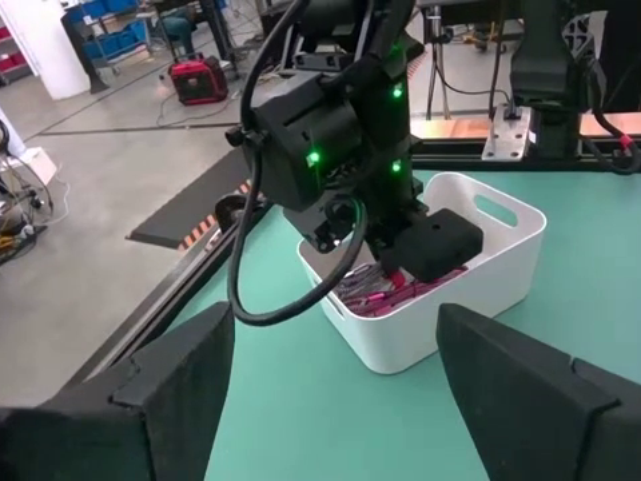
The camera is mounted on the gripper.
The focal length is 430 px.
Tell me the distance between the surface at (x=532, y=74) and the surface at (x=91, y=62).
5641 millimetres

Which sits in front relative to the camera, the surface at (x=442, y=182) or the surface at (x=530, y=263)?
the surface at (x=530, y=263)

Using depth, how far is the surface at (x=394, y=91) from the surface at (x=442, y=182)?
212 millimetres

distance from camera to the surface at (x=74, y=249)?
2455 millimetres

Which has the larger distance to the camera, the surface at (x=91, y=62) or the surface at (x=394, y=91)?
the surface at (x=91, y=62)

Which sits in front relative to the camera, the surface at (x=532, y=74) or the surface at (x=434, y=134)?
the surface at (x=532, y=74)

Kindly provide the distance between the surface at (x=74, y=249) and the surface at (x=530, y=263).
2634 millimetres

